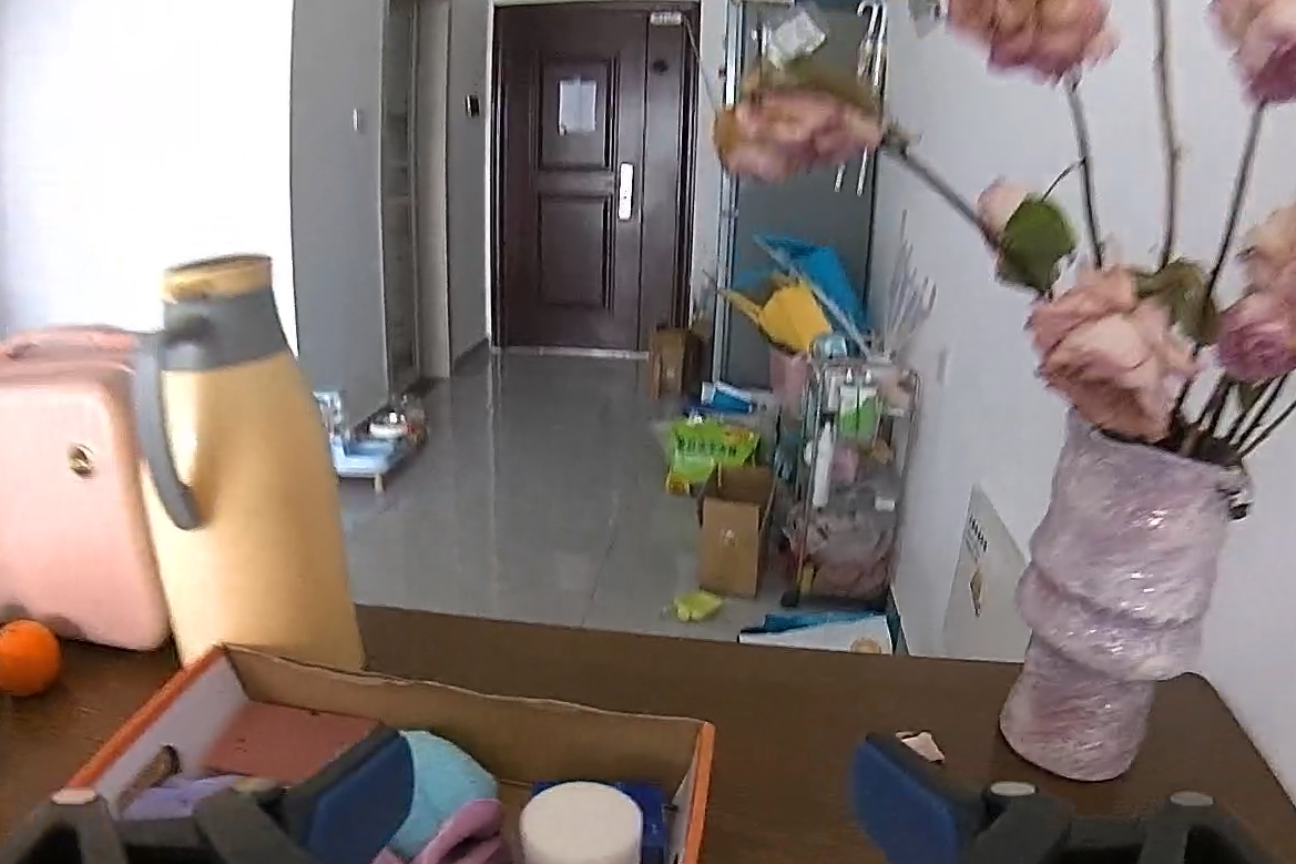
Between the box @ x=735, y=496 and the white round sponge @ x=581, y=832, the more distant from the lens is the box.
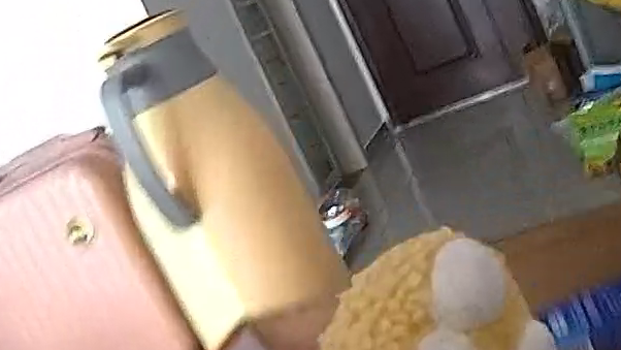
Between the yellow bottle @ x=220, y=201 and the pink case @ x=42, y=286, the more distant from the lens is the pink case.
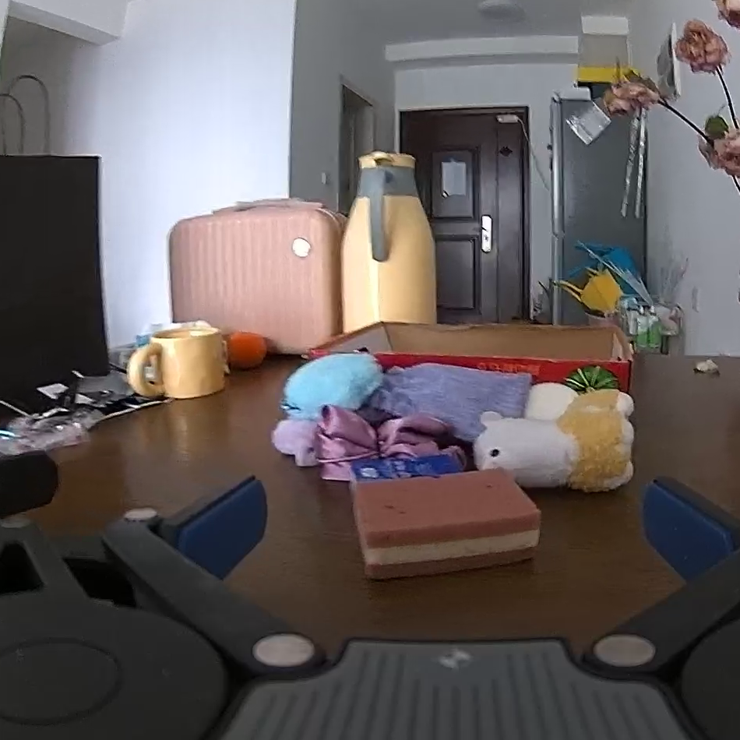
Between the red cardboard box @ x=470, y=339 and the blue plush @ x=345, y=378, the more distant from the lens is the red cardboard box.
